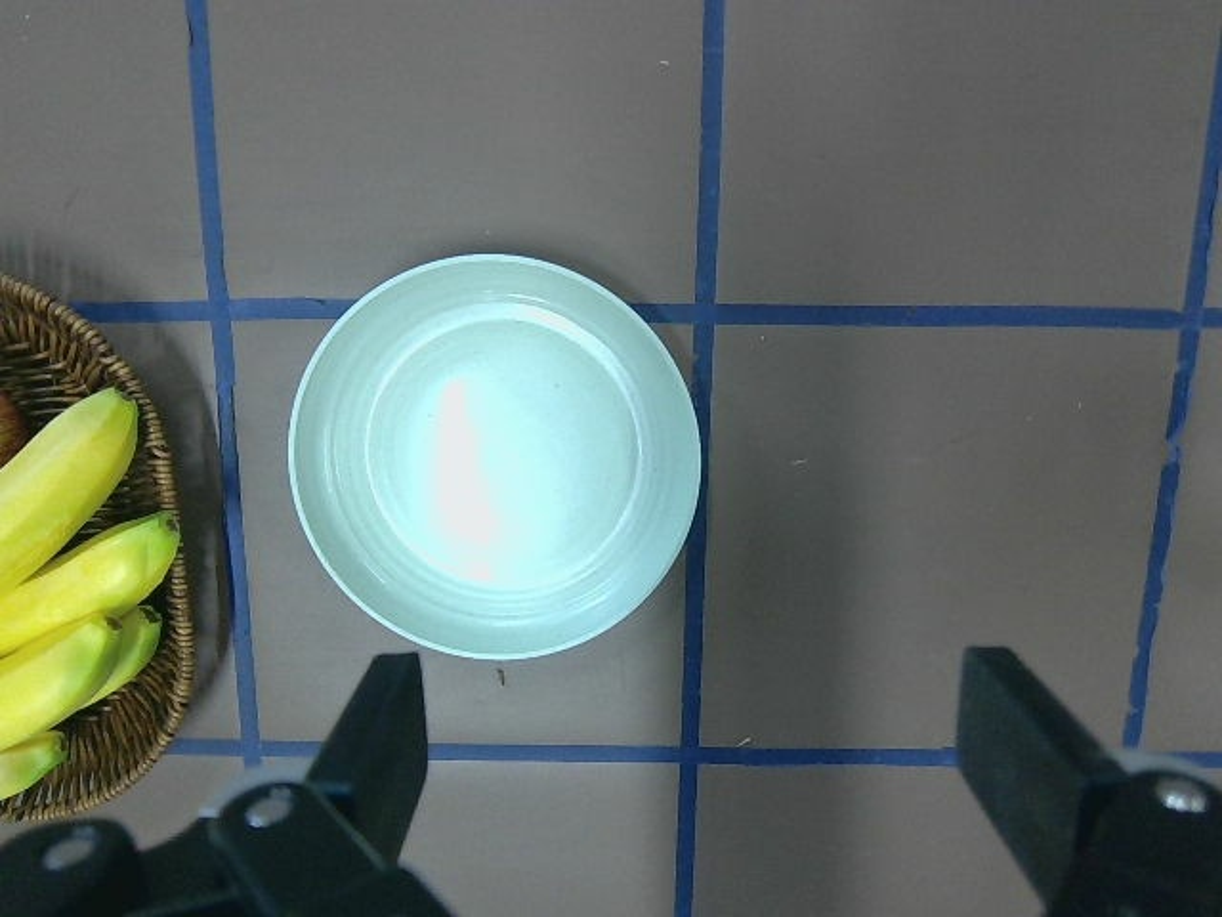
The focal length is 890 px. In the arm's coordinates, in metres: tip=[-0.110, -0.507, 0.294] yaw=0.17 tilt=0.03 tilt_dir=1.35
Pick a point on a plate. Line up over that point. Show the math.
Plate: at (493, 440)
Spot straight below the gripper: (655, 435)
Offset right in the image ~ -0.081 m
Offset up in the image ~ -0.002 m
Image right, in the arm's axes = (cos(yaw), sin(yaw)) = (cos(0.17), sin(0.17)) = (0.986, 0.169)
Image up, in the arm's axes = (-sin(yaw), cos(yaw)) = (-0.169, 0.986)
Move = offset right * image right + offset up * image up = -0.081 * (0.986, 0.169) + (-0.002) * (-0.169, 0.986) = (-0.080, -0.016) m
New position = tip + move = (-0.110, -0.507) + (-0.080, -0.016) = (-0.190, -0.523) m
Length of the move = sqrt((-0.080)**2 + (-0.016)**2) = 0.082 m
Already lined up (within 0.02 m)? 0.082 >= 0.02, so no
